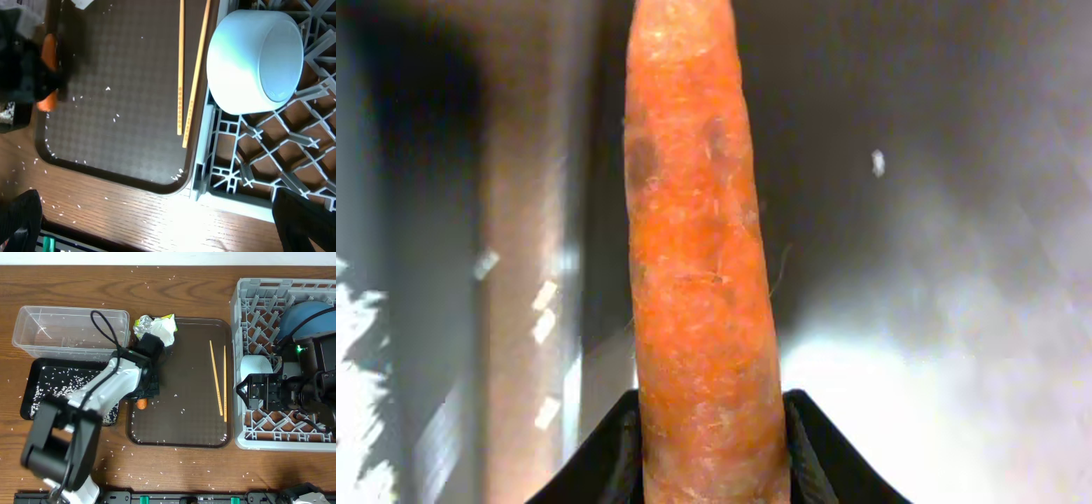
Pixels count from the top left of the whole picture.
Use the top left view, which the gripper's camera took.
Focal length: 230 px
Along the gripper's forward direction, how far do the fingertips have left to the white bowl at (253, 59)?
Around 14.3 cm to go.
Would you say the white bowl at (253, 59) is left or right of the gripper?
That's right.
